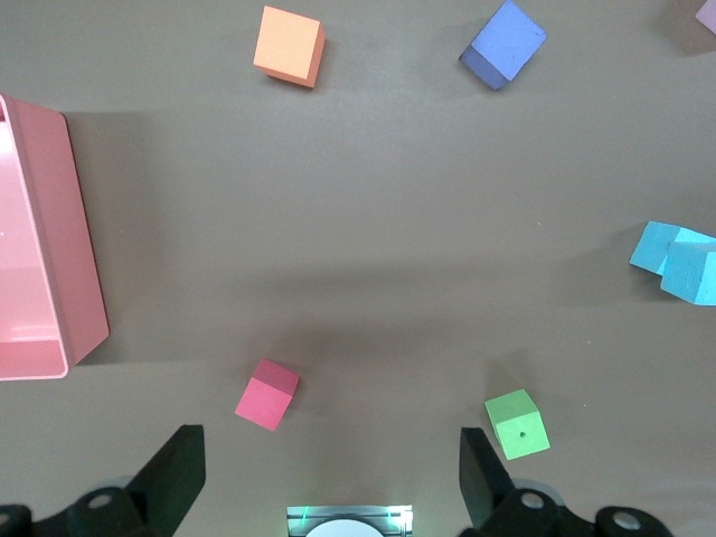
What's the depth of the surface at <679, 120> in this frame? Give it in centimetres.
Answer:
Its depth is about 52.9 centimetres.
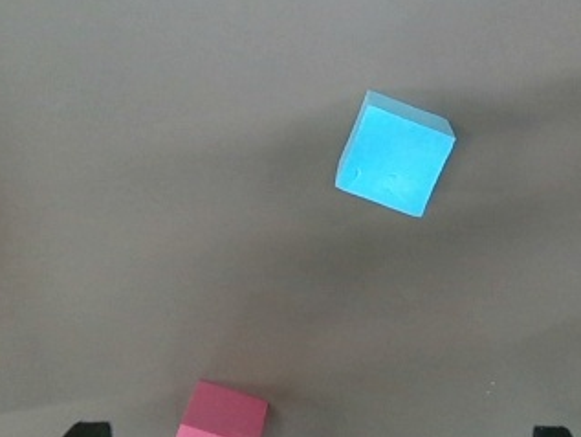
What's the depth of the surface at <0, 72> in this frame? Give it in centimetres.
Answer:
Its depth is about 52.3 centimetres.
